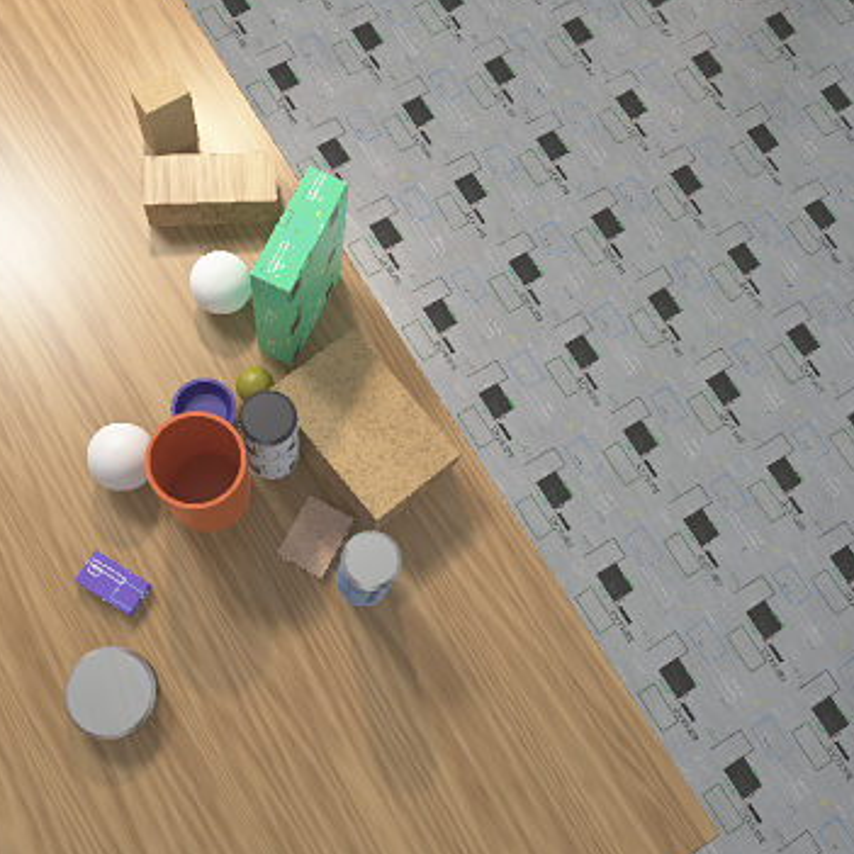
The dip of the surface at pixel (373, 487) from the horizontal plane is 1 degree.
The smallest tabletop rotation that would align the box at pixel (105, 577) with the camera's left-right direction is 31 degrees.
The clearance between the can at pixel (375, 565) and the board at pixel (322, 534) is 10 millimetres.
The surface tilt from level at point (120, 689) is 0 degrees.
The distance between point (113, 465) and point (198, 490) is 94 millimetres.
